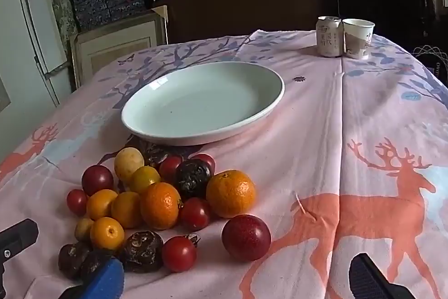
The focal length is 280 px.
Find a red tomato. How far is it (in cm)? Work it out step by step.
Location: (179, 251)
Opposite edges: (161, 254), (196, 254)
Size in pixels = 196 - 161 = 35 px
Real size ≈ 2.9 cm
Distance = focal length × real size / size in pixels = 280 × 2.9 / 35 = 23.2 cm
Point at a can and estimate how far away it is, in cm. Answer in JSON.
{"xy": [328, 27], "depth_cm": 53.1}
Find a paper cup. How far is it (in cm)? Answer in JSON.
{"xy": [358, 31], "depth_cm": 50.4}
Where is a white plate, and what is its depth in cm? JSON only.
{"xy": [204, 103], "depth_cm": 45.2}
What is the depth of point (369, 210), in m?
0.248
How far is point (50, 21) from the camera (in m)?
1.192
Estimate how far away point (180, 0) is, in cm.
122.3
